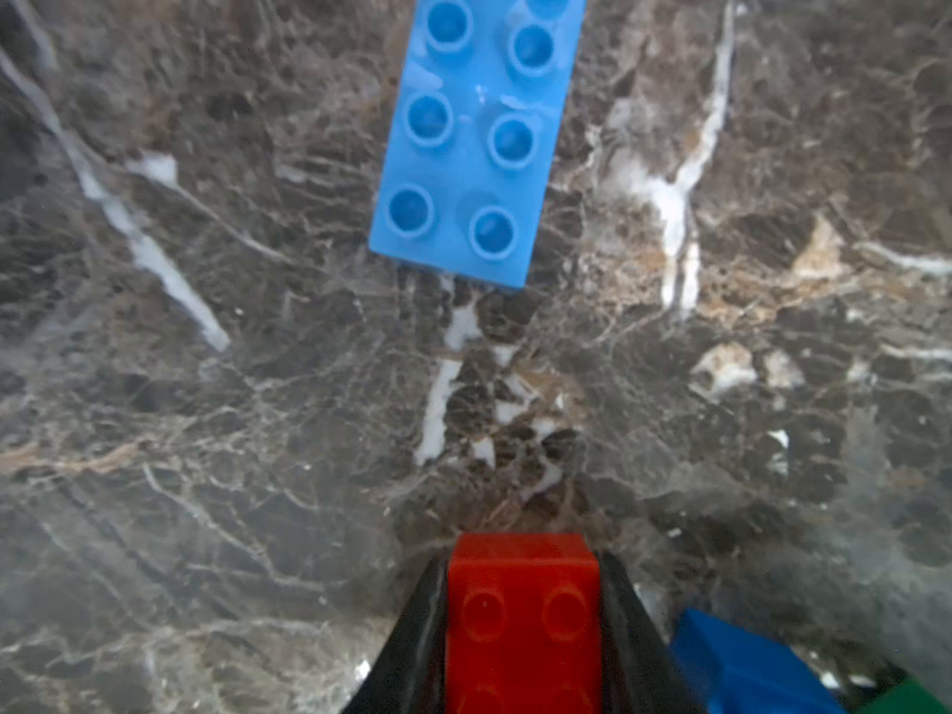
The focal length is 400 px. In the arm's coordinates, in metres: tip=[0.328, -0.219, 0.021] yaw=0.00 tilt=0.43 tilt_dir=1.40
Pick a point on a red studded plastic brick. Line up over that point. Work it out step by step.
Red studded plastic brick: at (525, 658)
Spot straight below the gripper: (514, 573)
Error right in the picture ≈ 0.000 m
Error up in the picture ≈ -0.005 m
Picture right, in the arm's axes = (cos(yaw), sin(yaw)) = (cos(0.00), sin(0.00)) = (1.000, 0.000)
Picture up, in the arm's axes = (-sin(yaw), cos(yaw)) = (0.000, 1.000)
Move = error right · picture right + error up · picture up = 0.000 · (1.000, 0.000) + (-0.005) · (0.000, 1.000) = (0.000, -0.005) m
Goal = tip + move = (0.328, -0.219) + (0.000, -0.005) = (0.328, -0.224) m
Distance to move = √(0.000² + (-0.005)²) = 0.005 m
Already lined up (within 0.02 m)? 0.005 < 0.02, so yes
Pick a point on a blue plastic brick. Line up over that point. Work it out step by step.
Blue plastic brick: at (489, 58)
Spot straight below the gripper: (514, 573)
Error right in the picture ≈ -0.005 m
Error up in the picture ≈ 0.103 m
Picture right, in the arm's axes = (cos(yaw), sin(yaw)) = (cos(0.00), sin(0.00)) = (1.000, 0.000)
Picture up, in the arm's axes = (-sin(yaw), cos(yaw)) = (0.000, 1.000)
Move = error right · picture right + error up · picture up = -0.005 · (1.000, 0.000) + 0.103 · (0.000, 1.000) = (-0.005, 0.103) m
Goal = tip + move = (0.328, -0.219) + (-0.005, 0.103) = (0.323, -0.116) m
Distance to move = √((-0.005)² + 0.103²) = 0.103 m
Already lined up (within 0.02 m)? 0.103 ≥ 0.02, so no
